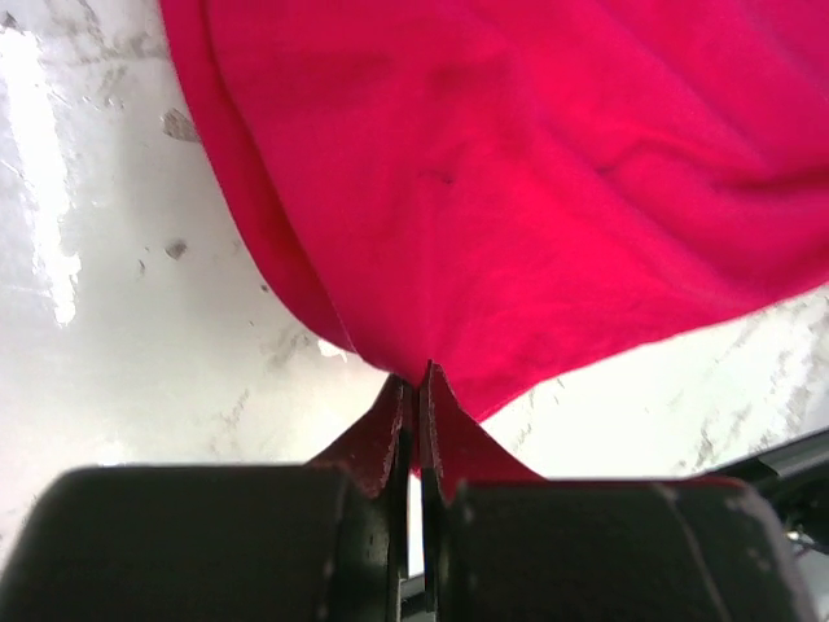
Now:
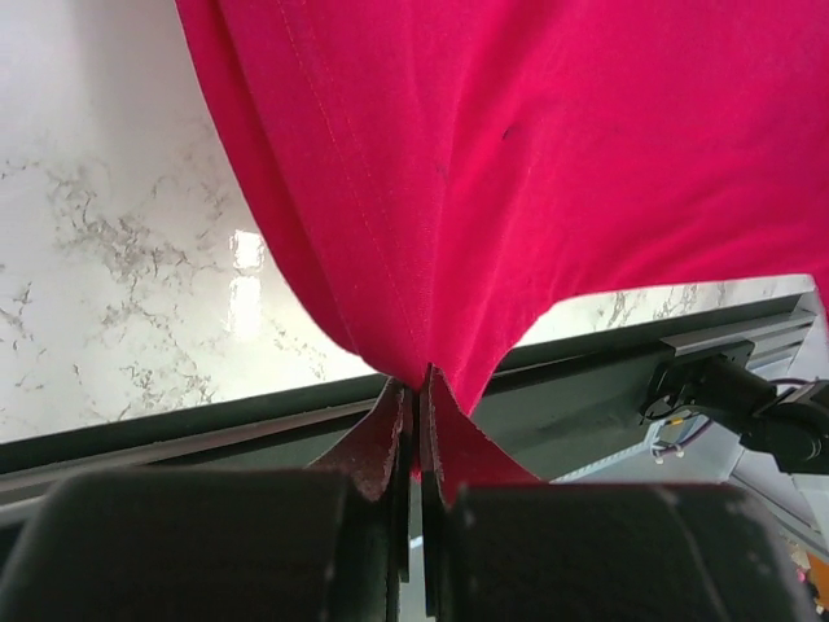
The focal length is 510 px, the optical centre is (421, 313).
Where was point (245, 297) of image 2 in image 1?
hidden
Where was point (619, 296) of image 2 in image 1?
[705, 444]
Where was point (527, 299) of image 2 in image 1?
hidden
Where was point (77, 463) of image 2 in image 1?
out of view
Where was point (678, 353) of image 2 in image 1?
[781, 477]
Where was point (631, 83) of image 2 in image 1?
[713, 262]
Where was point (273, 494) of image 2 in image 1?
on the gripper
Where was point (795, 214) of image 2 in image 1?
out of view
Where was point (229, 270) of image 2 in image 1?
hidden
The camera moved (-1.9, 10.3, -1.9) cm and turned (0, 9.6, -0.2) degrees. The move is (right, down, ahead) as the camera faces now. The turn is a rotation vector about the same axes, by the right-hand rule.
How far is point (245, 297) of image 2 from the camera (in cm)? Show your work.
Match in image 1: hidden, so can't triangulate
Estimated depth ≈ 21.7 cm
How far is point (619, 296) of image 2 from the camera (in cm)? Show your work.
Match in image 1: (705, 444)
Lens distortion: small
Without the rotation = (705, 444) rotated by (0, -9.6, 0.2) degrees = (601, 435)
Parallax in y = 435 - 296 = 139 px
Pixels from centre = 435 - 313 = 122 px
Depth = (focal length * move down - pixels from centre * move ahead) / parallax = (510 * 10.3 - 122 * (-1.9)) / 139 = (5253 - (-231.8)) / 139 = 5484.8 / 139 = 39.5 cm
